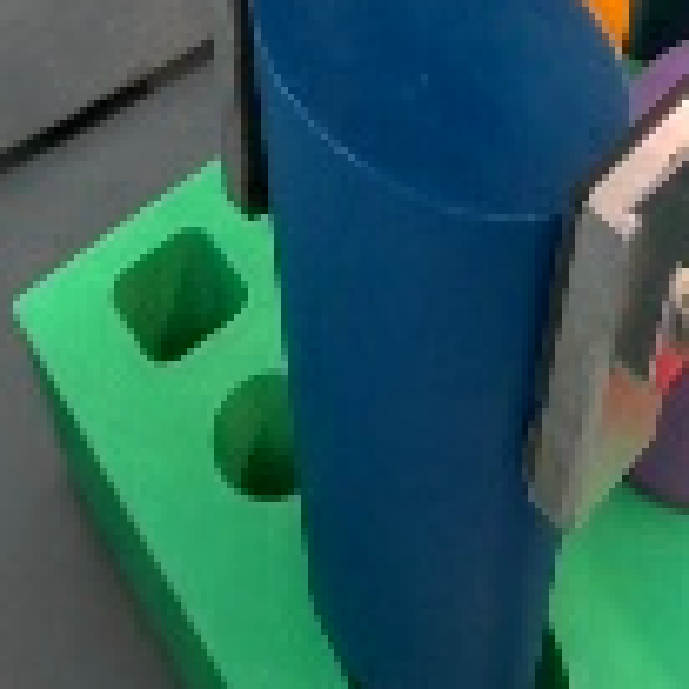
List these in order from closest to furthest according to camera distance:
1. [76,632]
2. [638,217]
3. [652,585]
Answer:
[638,217], [652,585], [76,632]

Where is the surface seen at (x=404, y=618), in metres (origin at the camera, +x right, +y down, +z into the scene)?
(0.010, 0.034, 0.173)

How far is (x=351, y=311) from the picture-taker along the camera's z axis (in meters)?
0.14

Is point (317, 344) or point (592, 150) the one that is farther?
point (317, 344)

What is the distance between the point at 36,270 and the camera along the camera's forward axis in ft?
1.06

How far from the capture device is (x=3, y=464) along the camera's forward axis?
0.29m

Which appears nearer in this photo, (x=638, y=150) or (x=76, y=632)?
(x=638, y=150)

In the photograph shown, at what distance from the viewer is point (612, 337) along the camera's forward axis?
4.71 inches

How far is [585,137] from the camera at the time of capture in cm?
12.9

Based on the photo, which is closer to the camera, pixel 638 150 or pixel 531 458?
pixel 638 150

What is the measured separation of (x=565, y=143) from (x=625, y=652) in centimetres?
9.6

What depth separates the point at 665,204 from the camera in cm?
11.3

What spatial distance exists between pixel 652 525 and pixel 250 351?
0.302 feet

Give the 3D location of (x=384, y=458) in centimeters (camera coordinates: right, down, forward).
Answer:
(0.6, 1.2, 15.0)

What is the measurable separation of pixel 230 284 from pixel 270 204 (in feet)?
0.35

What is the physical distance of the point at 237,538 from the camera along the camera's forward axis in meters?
0.21

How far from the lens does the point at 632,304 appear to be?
117 millimetres

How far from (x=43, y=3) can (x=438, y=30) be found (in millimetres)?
240

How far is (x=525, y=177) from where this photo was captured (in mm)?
125

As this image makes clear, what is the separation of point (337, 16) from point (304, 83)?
0.01 m

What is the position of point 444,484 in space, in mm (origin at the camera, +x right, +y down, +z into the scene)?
(14, 15, 150)

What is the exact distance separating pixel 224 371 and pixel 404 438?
0.317ft

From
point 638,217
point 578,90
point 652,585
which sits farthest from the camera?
point 652,585
